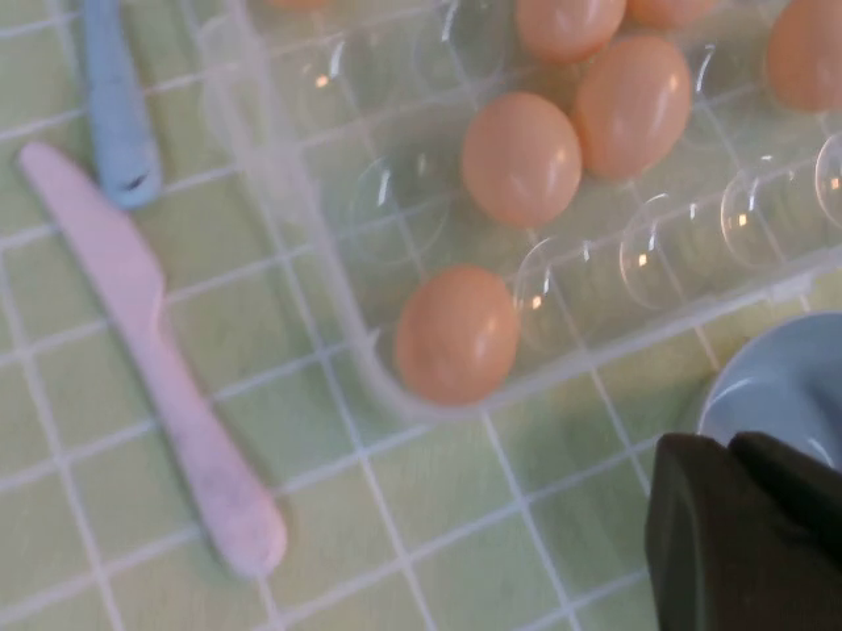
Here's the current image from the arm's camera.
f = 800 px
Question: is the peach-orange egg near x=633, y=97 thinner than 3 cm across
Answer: No.

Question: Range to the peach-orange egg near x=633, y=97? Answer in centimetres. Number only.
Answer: 29.3

